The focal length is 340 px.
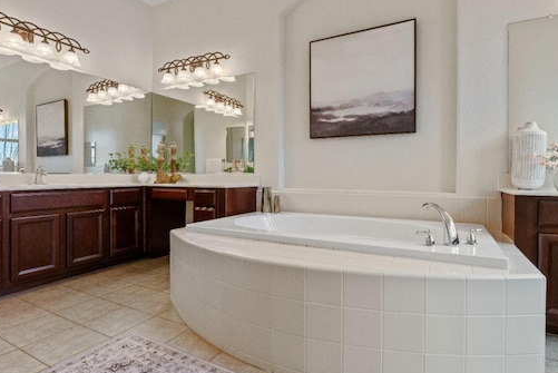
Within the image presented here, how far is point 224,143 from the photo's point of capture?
3.51m

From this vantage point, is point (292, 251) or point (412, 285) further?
point (292, 251)

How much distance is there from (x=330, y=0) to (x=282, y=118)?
1.14 meters

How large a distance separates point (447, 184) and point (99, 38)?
3649mm

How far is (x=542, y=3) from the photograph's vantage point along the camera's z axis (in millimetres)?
2213

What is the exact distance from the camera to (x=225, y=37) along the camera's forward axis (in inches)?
137

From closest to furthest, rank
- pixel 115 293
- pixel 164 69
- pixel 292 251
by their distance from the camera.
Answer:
pixel 292 251 < pixel 115 293 < pixel 164 69

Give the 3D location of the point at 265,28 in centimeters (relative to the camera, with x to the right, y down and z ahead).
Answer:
(-13, -155, 323)

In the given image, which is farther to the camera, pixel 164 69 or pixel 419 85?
pixel 164 69

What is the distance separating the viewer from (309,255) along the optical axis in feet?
5.32

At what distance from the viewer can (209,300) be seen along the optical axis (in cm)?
176

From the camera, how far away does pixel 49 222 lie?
2647mm

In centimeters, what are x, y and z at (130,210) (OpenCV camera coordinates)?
(-148, 24, 332)

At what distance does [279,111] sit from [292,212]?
962mm

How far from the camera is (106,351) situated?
1.71 meters

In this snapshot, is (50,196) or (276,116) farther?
(276,116)

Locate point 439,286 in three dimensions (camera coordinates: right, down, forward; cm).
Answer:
(60, 38, 131)

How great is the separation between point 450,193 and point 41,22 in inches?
149

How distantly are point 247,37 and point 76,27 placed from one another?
1.71 meters

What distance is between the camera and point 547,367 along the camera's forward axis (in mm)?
1646

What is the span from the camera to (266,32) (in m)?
3.23

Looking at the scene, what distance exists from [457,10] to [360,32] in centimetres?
72

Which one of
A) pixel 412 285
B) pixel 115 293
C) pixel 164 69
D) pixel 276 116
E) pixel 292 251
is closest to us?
pixel 412 285
